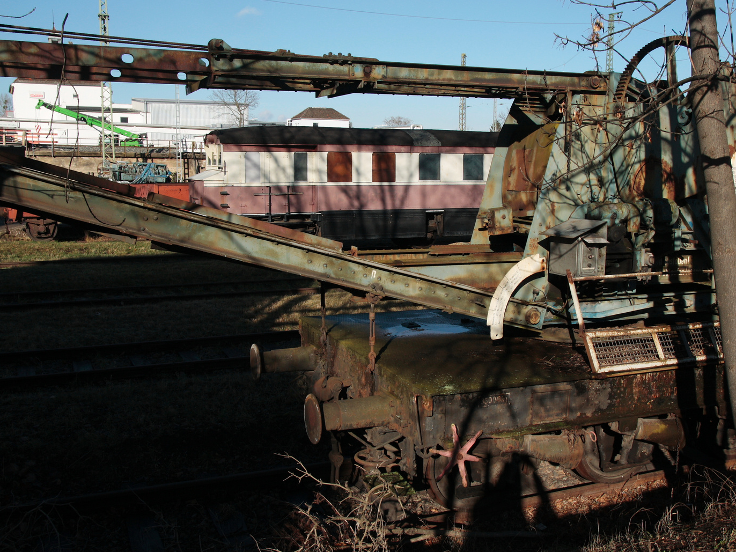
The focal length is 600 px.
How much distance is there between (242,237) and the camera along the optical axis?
3.87 m

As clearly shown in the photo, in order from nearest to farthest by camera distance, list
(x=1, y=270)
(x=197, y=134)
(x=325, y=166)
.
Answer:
(x=1, y=270) → (x=325, y=166) → (x=197, y=134)

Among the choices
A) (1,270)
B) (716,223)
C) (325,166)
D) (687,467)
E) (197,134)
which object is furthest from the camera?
(197,134)

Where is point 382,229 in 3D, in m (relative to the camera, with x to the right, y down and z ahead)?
(0.43, -1.33, 17.36)

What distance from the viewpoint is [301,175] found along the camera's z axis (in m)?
16.7

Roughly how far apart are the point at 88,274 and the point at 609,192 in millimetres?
11559

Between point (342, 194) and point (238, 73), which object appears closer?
point (238, 73)

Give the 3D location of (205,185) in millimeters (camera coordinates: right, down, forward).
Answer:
(-4366, -2443, 16388)

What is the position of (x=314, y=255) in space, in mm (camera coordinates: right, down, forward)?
(-357, -136, 4024)

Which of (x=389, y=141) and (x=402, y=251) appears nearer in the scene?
(x=402, y=251)

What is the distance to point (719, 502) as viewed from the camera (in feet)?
13.0

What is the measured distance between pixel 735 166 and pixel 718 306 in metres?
1.94

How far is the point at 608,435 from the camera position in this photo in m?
4.49

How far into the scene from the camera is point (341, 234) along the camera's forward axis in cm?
1712

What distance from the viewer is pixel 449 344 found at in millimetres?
4880

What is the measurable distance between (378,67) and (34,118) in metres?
65.8

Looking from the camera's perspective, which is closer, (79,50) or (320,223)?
(79,50)

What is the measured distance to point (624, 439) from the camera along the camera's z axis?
176 inches

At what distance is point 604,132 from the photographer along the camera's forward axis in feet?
15.7

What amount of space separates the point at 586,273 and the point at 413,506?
2136 millimetres

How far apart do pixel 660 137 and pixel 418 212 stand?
1274 cm

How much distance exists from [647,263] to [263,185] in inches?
514

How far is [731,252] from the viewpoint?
3.73 metres
